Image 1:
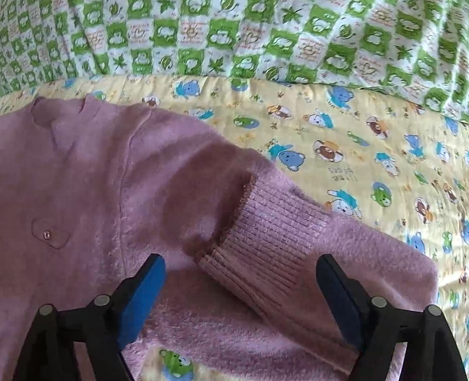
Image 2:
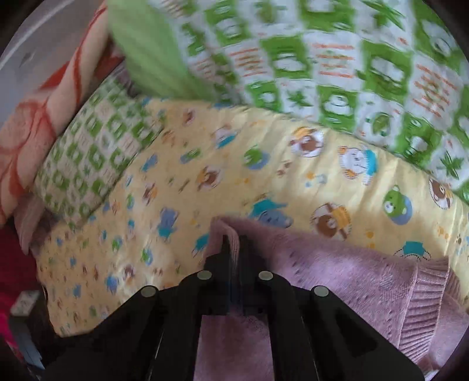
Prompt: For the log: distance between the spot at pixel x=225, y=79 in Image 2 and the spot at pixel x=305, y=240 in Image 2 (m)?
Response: About 0.206 meters.

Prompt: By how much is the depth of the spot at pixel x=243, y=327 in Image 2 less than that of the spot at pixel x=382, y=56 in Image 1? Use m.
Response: 0.082 meters.

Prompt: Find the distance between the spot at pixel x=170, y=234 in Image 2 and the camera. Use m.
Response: About 0.196 meters.

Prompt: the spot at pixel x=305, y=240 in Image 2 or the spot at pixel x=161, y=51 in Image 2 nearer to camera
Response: The spot at pixel x=305, y=240 in Image 2.

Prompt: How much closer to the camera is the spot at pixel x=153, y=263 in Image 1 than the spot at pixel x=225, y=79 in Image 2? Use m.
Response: 0.102 meters.

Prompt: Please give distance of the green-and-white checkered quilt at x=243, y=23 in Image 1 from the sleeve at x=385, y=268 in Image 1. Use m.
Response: About 0.304 meters.

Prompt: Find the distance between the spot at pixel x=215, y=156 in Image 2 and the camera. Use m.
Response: About 0.214 meters.

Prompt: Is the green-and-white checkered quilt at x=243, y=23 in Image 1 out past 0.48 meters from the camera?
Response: No.

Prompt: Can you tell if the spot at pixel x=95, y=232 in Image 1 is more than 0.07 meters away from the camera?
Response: Yes.

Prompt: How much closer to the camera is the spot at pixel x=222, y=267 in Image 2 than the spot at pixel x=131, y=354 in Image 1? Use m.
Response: 0.020 meters.

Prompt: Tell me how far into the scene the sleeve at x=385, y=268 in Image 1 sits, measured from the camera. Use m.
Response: About 0.132 meters.

